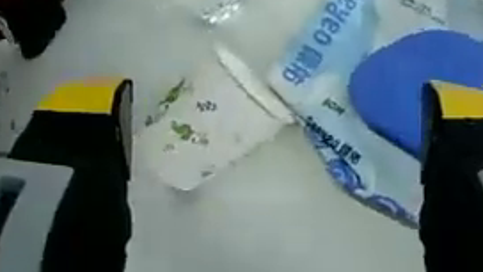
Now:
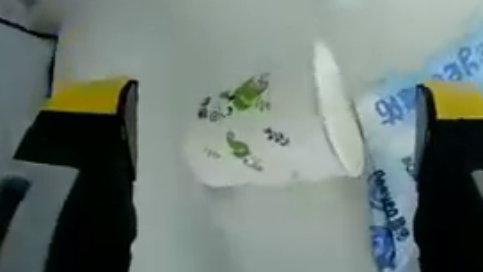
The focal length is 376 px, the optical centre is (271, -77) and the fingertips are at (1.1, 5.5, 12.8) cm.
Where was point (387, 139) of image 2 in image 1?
[305, 94]
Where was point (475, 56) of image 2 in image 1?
[340, 6]
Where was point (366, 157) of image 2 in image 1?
[292, 112]
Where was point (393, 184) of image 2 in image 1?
[324, 124]
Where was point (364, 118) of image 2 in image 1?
[279, 87]
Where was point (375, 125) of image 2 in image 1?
[290, 88]
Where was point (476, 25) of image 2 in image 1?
out of view
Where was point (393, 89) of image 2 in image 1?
[291, 57]
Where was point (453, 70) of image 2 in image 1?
[329, 22]
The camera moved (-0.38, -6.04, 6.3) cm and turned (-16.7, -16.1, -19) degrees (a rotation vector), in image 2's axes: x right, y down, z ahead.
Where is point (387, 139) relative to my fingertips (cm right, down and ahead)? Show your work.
Match in image 1: (305, 94)
Lens distortion: too large to triangulate
Depth by eye ≈ 16.5 cm
Right of the camera ≈ 6.0 cm
Down from the camera ≈ 11.2 cm
Offset = (right, down, depth) - fingertips = (6.0, 11.2, 16.5) - (1.1, 5.5, 12.8) = (4.9, 5.7, 3.7) cm
If I closed now, would that point be between the fingertips? no
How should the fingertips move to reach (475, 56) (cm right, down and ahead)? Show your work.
Match in image 1: (340, 6)
Lens distortion: too large to triangulate
Depth by eye ≈ 17.2 cm
Right of the camera ≈ 11.0 cm
Down from the camera ≈ 7.1 cm
Offset = (right, down, depth) - fingertips = (11.0, 7.1, 17.2) - (1.1, 5.5, 12.8) = (9.9, 1.6, 4.4) cm
If I closed now, would that point be between the fingertips? no
